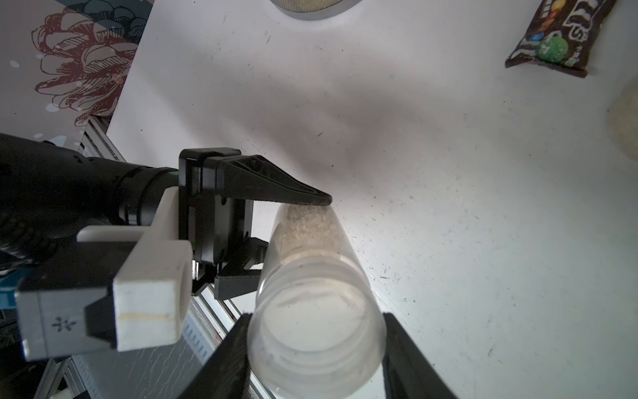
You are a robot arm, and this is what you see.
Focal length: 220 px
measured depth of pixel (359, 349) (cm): 8.6
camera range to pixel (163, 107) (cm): 42.3
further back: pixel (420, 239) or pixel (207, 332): pixel (207, 332)
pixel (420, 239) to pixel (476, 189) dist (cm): 7.5
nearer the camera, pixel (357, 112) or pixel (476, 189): pixel (476, 189)
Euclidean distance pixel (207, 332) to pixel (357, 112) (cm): 41.5
